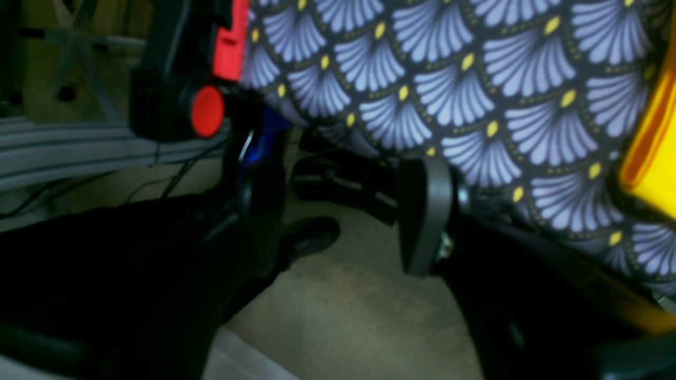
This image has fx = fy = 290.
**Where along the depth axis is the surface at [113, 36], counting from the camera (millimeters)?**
1074

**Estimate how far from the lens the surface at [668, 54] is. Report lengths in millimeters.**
94

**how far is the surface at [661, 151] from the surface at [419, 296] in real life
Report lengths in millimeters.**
956

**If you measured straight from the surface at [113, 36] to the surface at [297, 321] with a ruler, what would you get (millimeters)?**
1307

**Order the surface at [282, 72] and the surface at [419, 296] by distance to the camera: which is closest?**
surface at [282, 72]

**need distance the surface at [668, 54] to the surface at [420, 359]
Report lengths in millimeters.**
1119

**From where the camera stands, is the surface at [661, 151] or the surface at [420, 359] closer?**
surface at [661, 151]

